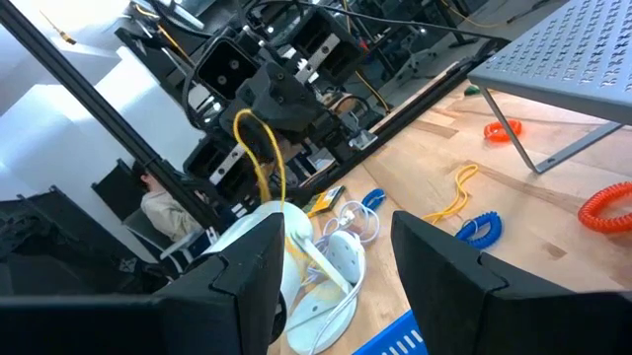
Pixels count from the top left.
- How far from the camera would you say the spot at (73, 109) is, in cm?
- about 325.5 centimetres
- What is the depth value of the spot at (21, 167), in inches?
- about 125.5 inches
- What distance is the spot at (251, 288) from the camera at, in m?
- about 0.068 metres
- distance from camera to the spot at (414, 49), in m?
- about 3.880 metres
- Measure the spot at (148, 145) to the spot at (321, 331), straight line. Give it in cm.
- about 59.5 centimetres
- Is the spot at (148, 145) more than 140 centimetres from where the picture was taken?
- no
